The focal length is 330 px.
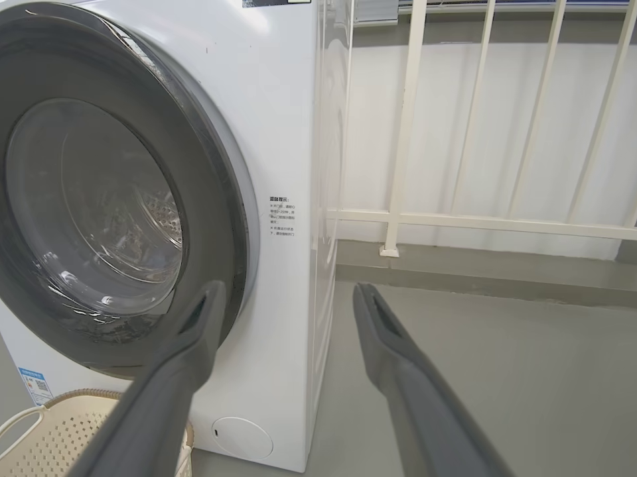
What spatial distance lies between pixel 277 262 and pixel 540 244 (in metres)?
1.17

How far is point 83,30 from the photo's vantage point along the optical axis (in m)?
0.27

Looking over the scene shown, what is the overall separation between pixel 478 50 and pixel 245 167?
3.103ft

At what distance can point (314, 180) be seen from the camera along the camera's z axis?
351 mm

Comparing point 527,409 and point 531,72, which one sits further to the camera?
point 531,72

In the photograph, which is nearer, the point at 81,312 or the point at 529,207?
the point at 81,312

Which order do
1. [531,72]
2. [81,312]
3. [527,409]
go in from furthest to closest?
[531,72] > [527,409] > [81,312]

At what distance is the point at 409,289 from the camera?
1120mm

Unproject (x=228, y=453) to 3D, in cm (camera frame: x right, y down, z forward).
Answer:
(-14.7, 35.7, 51.8)

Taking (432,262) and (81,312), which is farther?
(432,262)

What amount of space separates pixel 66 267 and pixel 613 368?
3.810ft

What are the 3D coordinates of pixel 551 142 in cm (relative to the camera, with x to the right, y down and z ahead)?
(70.3, -29.0, 104.2)

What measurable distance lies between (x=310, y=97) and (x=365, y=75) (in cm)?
78.5

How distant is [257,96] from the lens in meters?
0.32

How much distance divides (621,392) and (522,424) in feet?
0.90

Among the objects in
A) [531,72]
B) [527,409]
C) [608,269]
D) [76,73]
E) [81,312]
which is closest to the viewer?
[76,73]

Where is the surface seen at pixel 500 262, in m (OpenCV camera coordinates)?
(0.624, 0.084, 1.184)

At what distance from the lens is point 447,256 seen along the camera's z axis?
1.21 meters

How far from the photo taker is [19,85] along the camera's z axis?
1.055ft

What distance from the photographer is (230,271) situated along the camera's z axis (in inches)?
13.42

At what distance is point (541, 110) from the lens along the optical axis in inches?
38.97

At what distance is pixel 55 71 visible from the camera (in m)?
0.31

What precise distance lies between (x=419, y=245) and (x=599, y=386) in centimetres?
64.7
